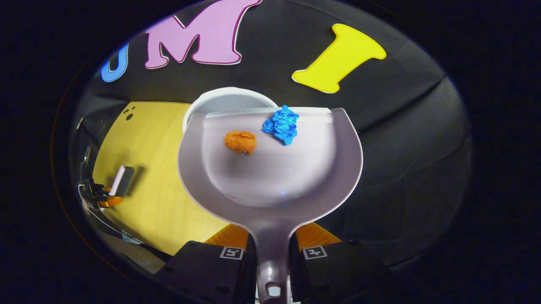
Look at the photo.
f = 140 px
* **true distance the blue paper wad @ x=281, y=126 to the smaller orange wad @ x=241, y=142:** 55 millimeters
* **viewer distance to point x=332, y=154:** 160 millimeters
* **the smaller orange wad @ x=241, y=142 vs the bin @ x=225, y=103 farther:** The bin
* **the blue paper wad @ x=281, y=126 depth estimate:** 163 millimeters
* **depth to the dustpan @ x=270, y=177:** 161 millimeters
* **camera-to-point x=209, y=148 distance:** 172 millimeters
* **depth to point x=335, y=119:** 168 millimeters
* **deeper of point x=210, y=217 and point x=194, y=177:** Point x=210, y=217
